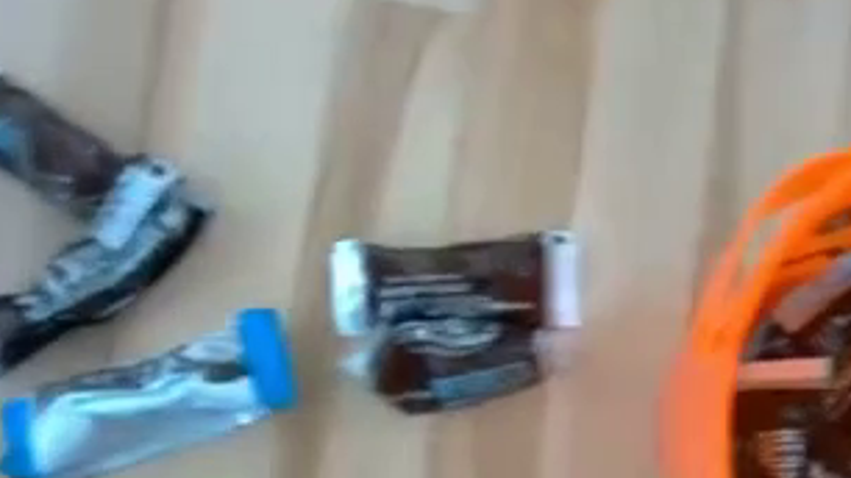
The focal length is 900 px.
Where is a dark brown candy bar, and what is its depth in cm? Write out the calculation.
Position in the image: (510, 279)
Edges: (331, 289), (576, 279)
Size in pixels = √((576 - 331)² + (289 - 279)²) = 245 px
Physical size ≈ 7.9 cm
Depth = focal length × physical size / size in pixels = 900 × 7.9 / 245 = 29.0 cm
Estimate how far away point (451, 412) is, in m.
0.297
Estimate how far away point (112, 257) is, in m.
0.269
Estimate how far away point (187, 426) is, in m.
0.272
